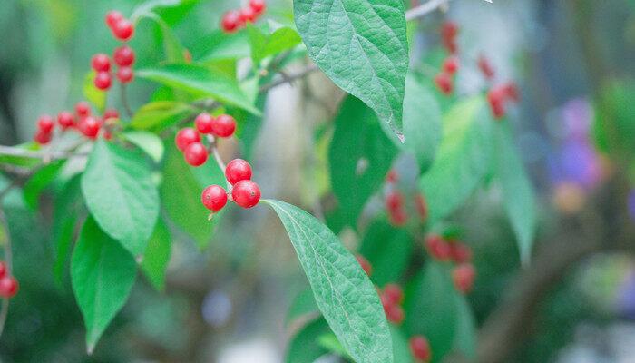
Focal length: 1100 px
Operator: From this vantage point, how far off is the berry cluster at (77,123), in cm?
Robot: 34.6 cm
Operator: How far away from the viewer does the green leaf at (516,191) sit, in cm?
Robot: 38.3 cm
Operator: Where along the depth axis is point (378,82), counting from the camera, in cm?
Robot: 24.5 cm
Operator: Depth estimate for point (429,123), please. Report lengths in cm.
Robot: 33.9 cm
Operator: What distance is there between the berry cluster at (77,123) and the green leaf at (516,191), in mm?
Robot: 151 mm
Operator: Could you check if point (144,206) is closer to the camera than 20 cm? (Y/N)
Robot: N
